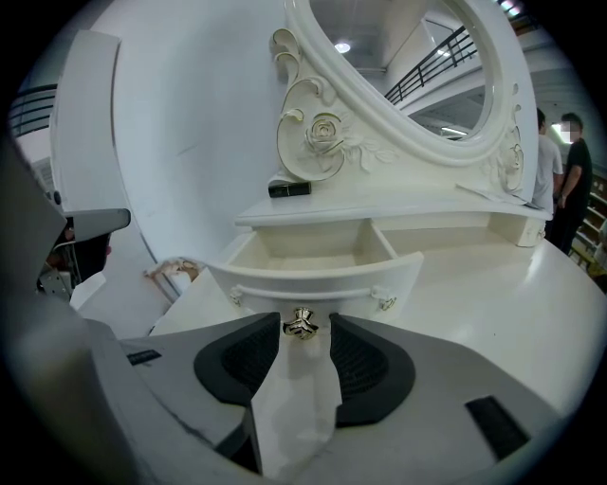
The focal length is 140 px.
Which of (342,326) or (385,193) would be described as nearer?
(342,326)

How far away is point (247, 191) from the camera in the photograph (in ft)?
1.015

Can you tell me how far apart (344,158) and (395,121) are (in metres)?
0.106

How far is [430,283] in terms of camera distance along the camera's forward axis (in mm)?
148

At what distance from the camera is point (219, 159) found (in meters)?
0.278

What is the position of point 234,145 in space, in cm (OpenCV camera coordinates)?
(-15.1, -21.2, 26.1)

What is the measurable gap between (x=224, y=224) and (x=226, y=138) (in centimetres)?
21.6

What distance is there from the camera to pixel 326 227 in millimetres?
172

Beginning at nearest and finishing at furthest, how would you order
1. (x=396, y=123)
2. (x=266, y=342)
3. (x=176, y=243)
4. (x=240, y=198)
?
1. (x=266, y=342)
2. (x=396, y=123)
3. (x=240, y=198)
4. (x=176, y=243)

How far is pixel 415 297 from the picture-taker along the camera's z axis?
0.139 m

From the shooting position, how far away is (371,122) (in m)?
0.179

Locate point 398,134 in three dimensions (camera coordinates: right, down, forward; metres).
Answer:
(0.155, -0.176, 0.175)

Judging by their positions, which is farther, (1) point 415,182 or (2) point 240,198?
(2) point 240,198

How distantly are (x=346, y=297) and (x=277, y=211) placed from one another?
11.8cm

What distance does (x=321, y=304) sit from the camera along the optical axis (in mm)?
100

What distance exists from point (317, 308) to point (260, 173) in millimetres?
290

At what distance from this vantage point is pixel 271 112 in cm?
22.2

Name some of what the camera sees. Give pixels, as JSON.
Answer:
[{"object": "small metal knob", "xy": [302, 324]}]
